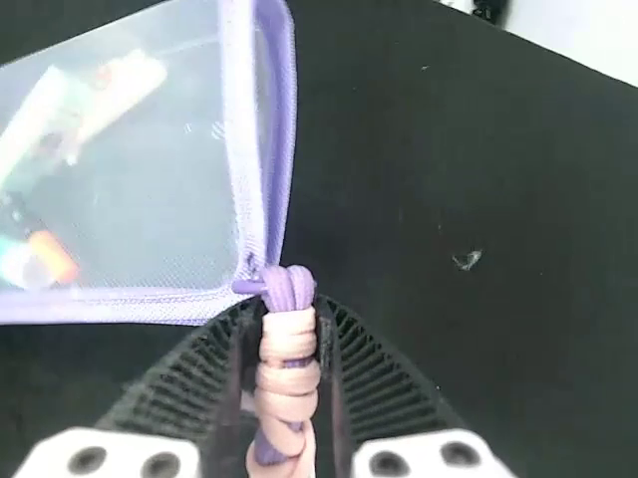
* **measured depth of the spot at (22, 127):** 25.7 centimetres
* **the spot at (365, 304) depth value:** 28.7 centimetres
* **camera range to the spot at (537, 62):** 31.4 centimetres
